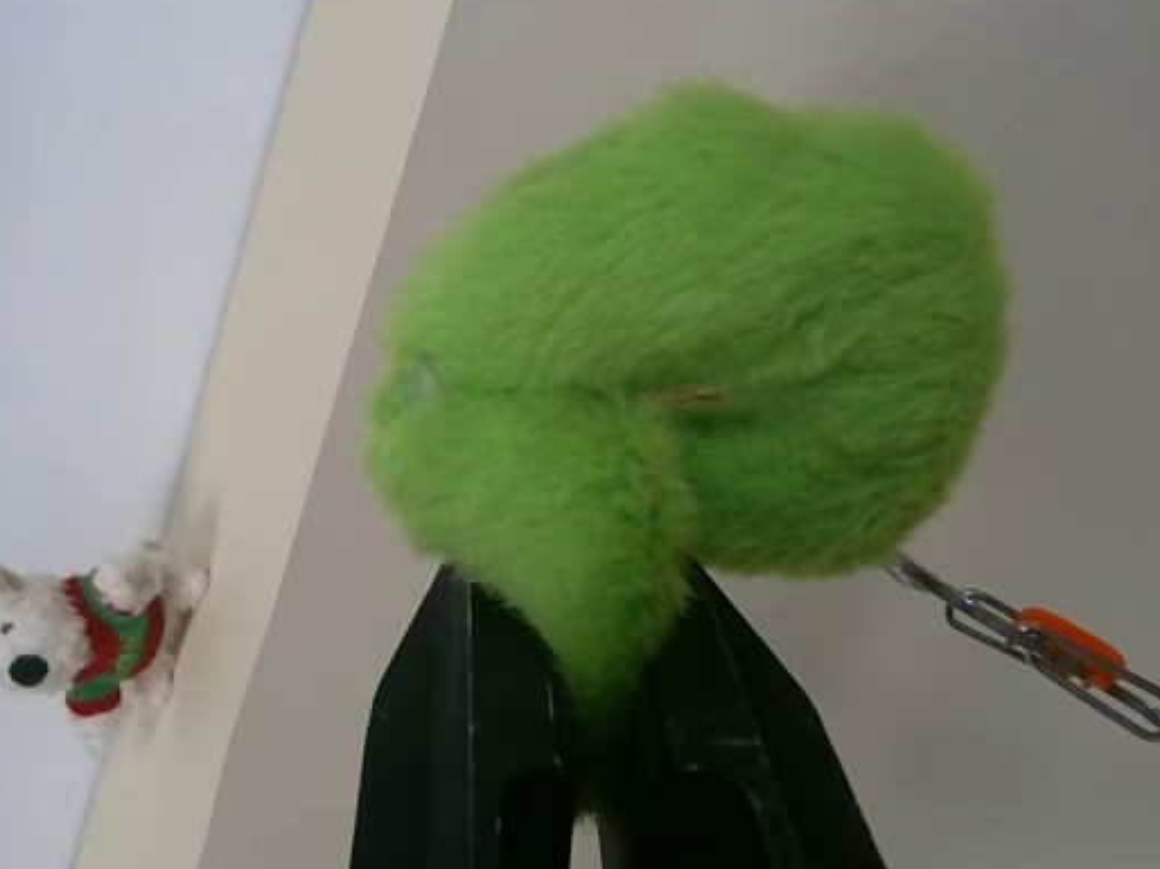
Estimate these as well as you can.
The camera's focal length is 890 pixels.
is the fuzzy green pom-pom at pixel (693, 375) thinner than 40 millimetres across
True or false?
False
